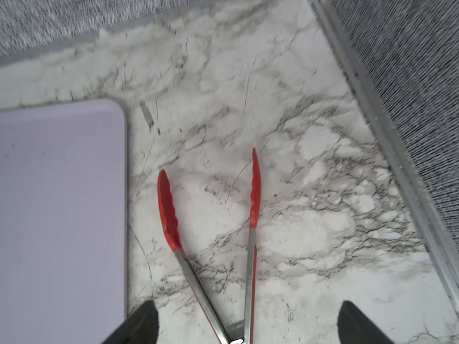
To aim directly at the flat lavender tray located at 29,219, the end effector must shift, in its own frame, down.
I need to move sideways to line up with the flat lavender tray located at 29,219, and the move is 276 mm to the left.
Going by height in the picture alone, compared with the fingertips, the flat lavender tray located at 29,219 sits higher.
